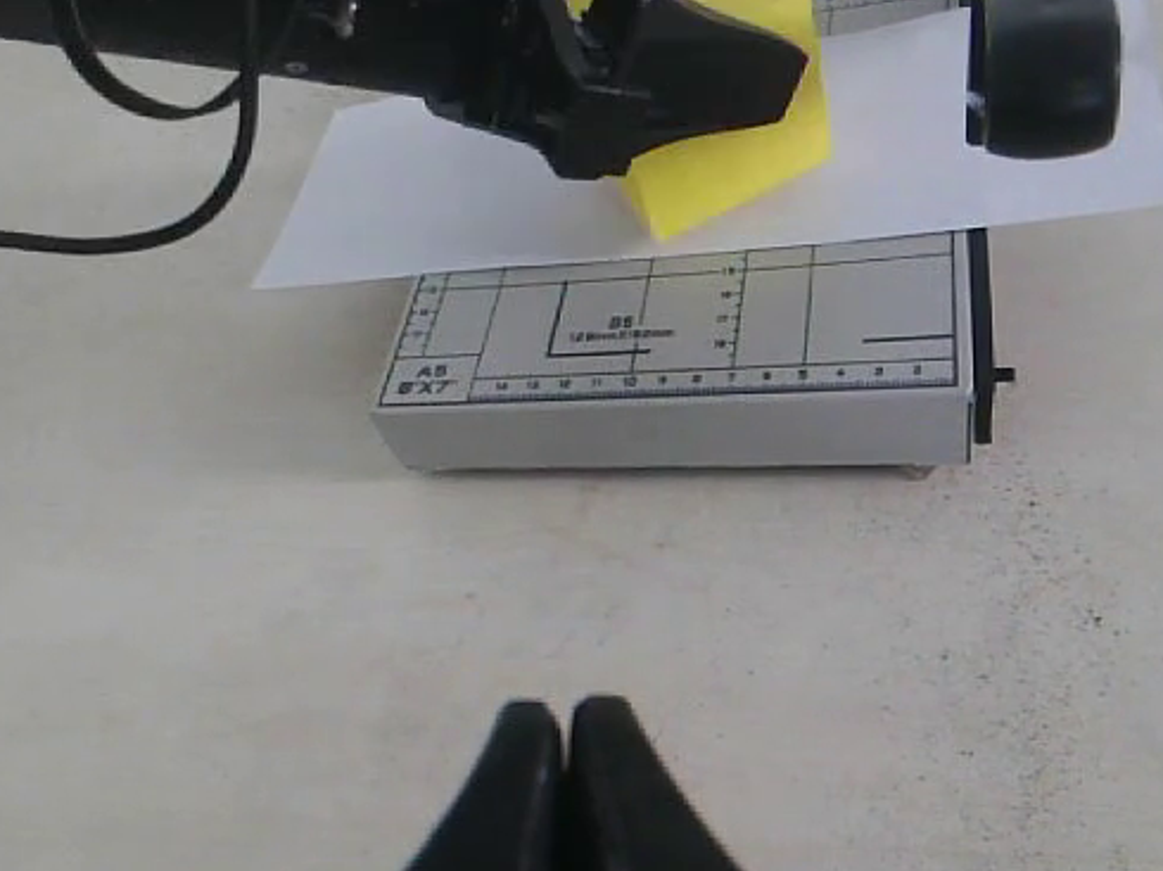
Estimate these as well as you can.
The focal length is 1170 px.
Tell me the width of the grey gridded trimmer board at (798, 354) in the real world. Report lengths in centimetres. Answer in JSON.
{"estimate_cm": 6.7}

How long is the grey gridded trimmer board at (798, 354) from one end to the other? Report lengths in centimetres. Answer in JSON.
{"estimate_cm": 17.6}

Distance between the white paper at (409, 193) and the grey gridded trimmer board at (798, 354) please
Report lengths in centimetres. Answer in JSON.
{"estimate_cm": 17.1}

How far does the white paper at (409, 193) lie from the point of view of this shot? Report lengths in centimetres. Answer in JSON.
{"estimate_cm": 42.8}

